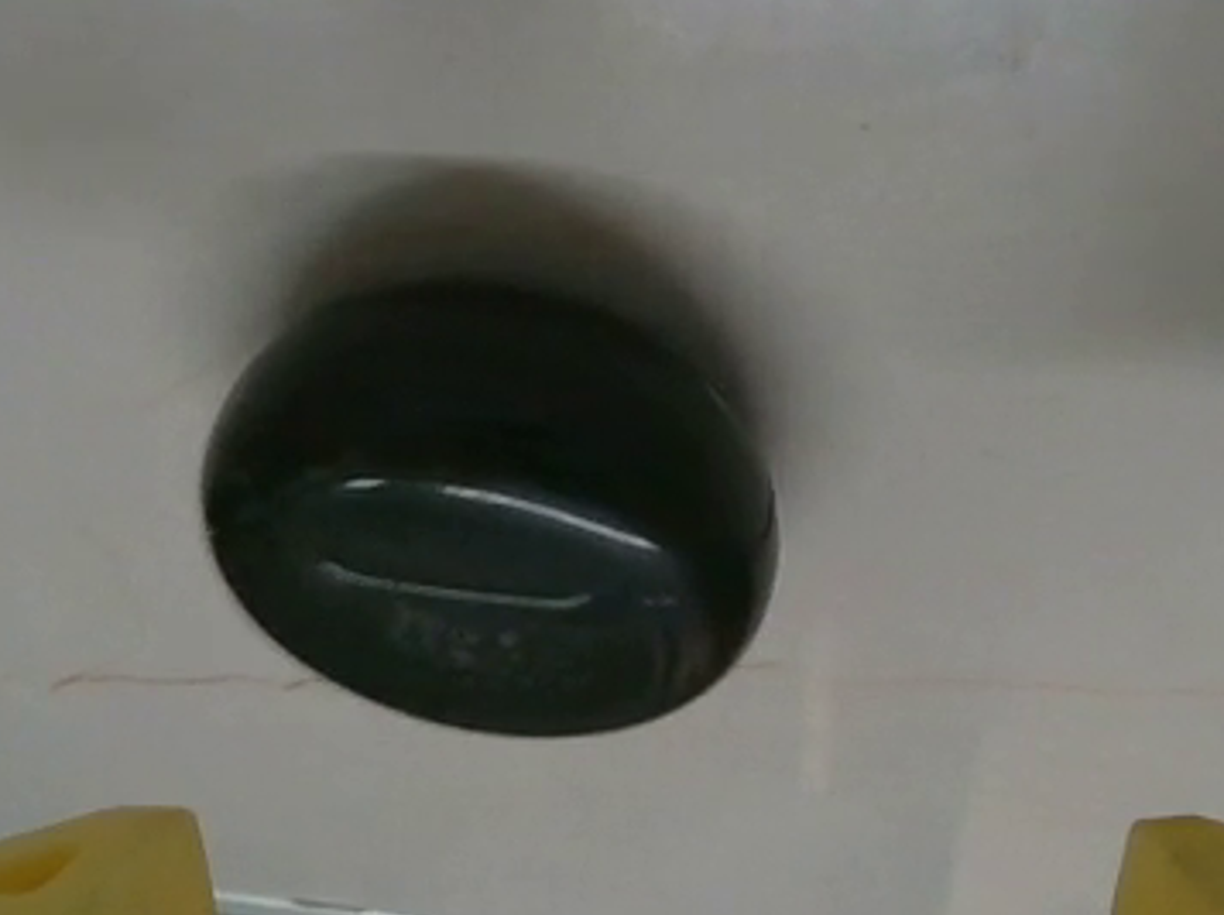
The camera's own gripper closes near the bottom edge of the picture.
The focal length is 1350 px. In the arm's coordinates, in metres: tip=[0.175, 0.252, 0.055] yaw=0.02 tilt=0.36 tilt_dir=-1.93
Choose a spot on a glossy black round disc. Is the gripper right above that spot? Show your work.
Glossy black round disc: at (488, 505)
Spot straight below the gripper: (701, 613)
Error right in the picture ≈ -0.016 m
Error up in the picture ≈ 0.011 m
Picture right, in the arm's axes = (cos(yaw), sin(yaw)) = (cos(0.02), sin(0.02)) = (1.000, 0.020)
Picture up, in the arm's axes = (-sin(yaw), cos(yaw)) = (-0.020, 1.000)
Move = error right × picture right + error up × picture up = -0.016 × (1.000, 0.020) + 0.011 × (-0.020, 1.000) = (-0.016, 0.011) m
New position = tip + move = (0.175, 0.252) + (-0.016, 0.011) = (0.159, 0.263) m
Length of the move = √((-0.016)² + 0.011²) = 0.019 m
Lined up (within 0.02 m)? 0.019 < 0.02, so yes
